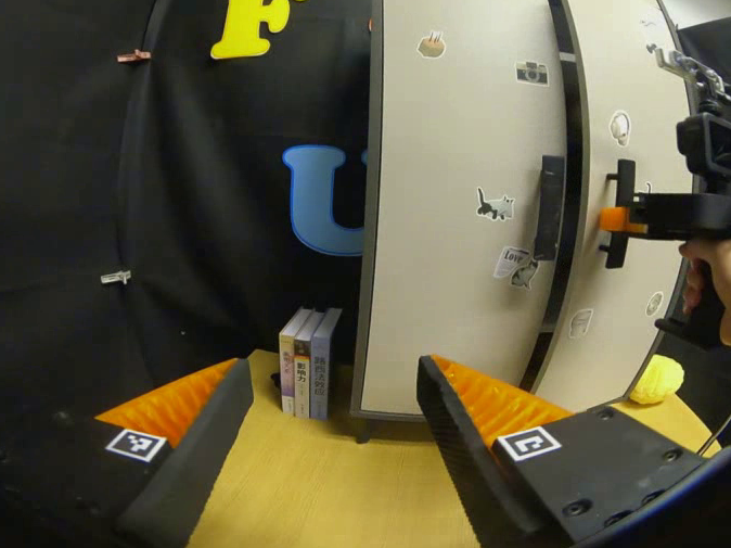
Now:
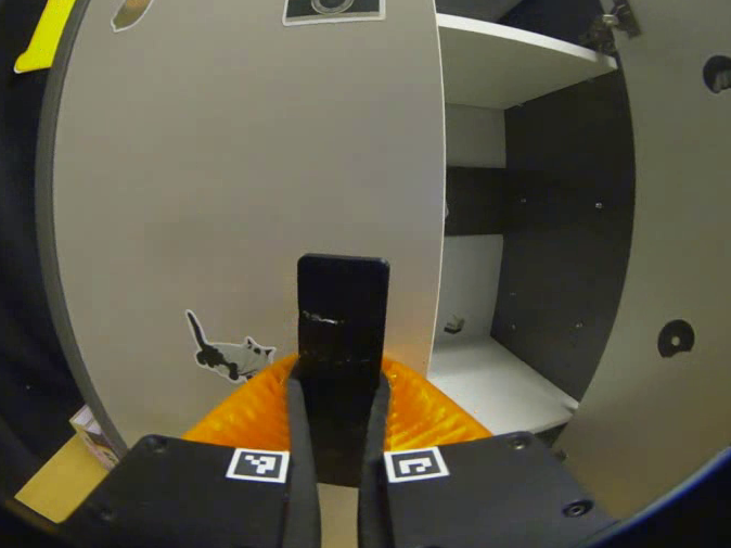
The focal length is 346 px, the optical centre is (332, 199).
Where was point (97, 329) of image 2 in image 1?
[409, 213]
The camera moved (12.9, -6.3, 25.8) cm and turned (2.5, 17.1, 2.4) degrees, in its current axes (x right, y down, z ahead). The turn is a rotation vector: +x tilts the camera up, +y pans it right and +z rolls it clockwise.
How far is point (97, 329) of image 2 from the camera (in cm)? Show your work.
In image 1: (409, 213)
Lens distortion: too large to triangulate
Estimated depth ≈ 18.2 cm
